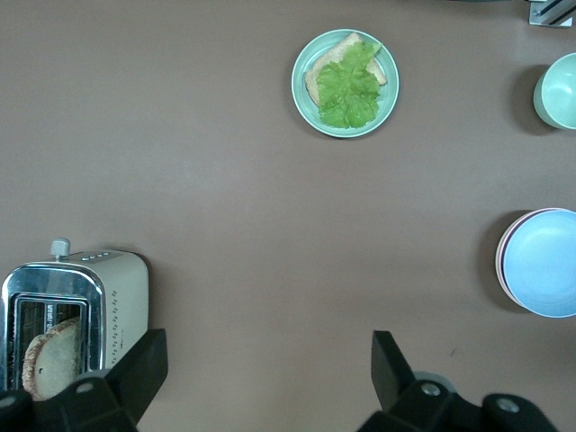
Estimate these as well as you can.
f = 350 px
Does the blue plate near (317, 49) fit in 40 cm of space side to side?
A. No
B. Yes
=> B. Yes
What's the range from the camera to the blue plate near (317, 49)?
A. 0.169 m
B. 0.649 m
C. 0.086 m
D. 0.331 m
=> B. 0.649 m
